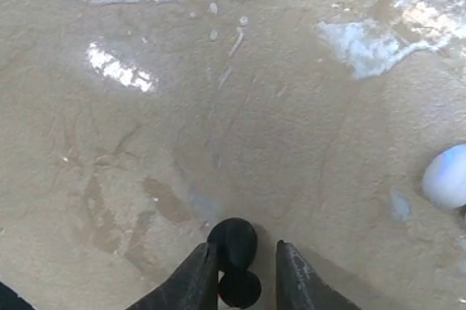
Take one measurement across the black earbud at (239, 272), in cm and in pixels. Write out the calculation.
Physical span ≈ 2.8 cm
Opposite edges: (228, 218), (247, 307)
Span in the image = √((247 - 228)² + (307 - 218)²) = 91 px
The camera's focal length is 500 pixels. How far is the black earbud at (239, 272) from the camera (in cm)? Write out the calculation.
Depth = focal length × physical span / span in the image = 500 × 2.8 / 91 = 15.4 cm
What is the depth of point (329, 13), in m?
0.14
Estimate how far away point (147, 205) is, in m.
0.17
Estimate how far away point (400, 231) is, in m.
0.15
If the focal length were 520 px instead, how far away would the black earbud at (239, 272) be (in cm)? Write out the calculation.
Depth = focal length × physical span / span in the image = 520 × 2.8 / 91 = 16.0 cm
